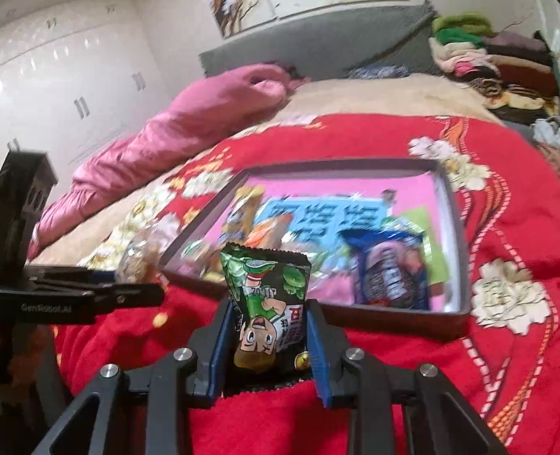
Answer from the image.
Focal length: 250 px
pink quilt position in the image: (175,132)
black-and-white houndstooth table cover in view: no
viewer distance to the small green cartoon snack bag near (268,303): 0.098 m
